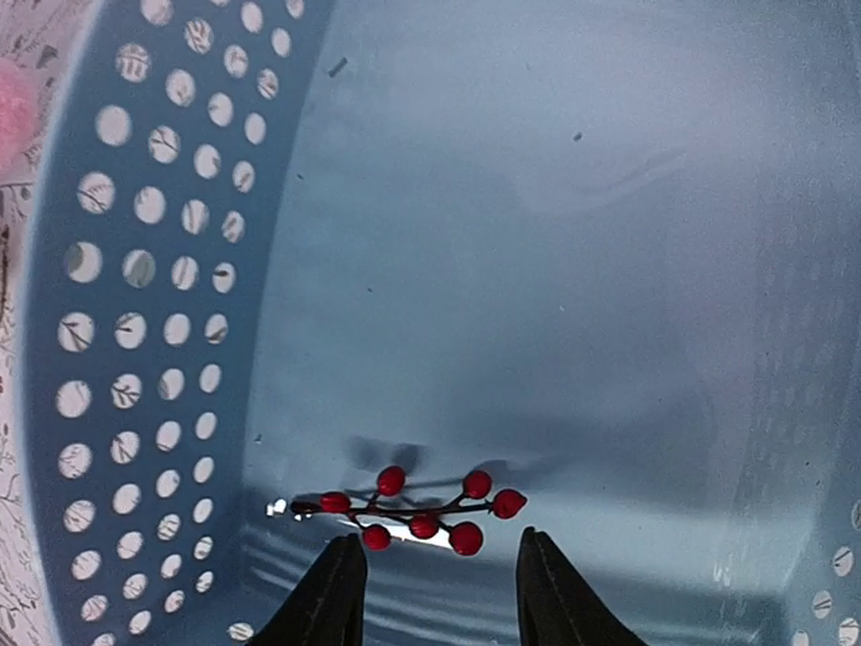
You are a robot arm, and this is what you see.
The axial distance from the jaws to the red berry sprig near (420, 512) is 3.0 cm.
